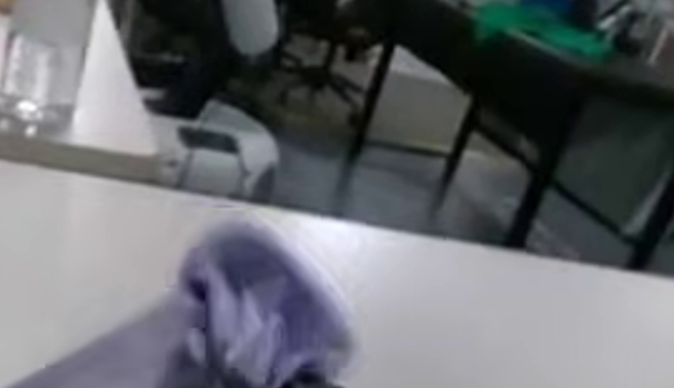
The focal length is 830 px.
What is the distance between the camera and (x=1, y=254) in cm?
46.2

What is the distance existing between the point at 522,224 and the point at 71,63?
199.5 centimetres

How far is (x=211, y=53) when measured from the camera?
242.6 centimetres

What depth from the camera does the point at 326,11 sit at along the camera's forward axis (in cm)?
386.1

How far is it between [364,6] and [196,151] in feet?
5.61

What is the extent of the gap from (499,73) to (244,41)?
0.81 m

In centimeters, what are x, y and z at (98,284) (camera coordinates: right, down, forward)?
(-14.0, 5.3, 47.0)

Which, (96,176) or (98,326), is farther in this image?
(96,176)

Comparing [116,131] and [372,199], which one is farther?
[372,199]

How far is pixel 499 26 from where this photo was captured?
264.9cm

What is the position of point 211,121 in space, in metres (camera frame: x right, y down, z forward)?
(-0.390, -0.222, 2.512)

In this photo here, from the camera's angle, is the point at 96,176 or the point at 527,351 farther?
the point at 96,176

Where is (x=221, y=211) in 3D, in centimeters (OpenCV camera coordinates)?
(-8.8, 1.3, 61.7)

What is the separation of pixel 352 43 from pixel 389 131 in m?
0.46

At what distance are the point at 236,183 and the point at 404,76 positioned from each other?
9.152 feet

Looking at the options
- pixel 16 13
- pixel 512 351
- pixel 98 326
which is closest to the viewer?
pixel 98 326

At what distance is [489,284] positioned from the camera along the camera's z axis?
26.08 inches

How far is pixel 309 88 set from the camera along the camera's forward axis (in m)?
4.29

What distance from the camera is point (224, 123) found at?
8.325 ft

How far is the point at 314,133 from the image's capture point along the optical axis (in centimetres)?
368.3

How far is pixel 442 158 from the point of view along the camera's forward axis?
12.871ft

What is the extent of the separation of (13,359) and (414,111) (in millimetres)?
4080

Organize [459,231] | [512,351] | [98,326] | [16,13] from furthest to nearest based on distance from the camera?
[459,231]
[16,13]
[512,351]
[98,326]
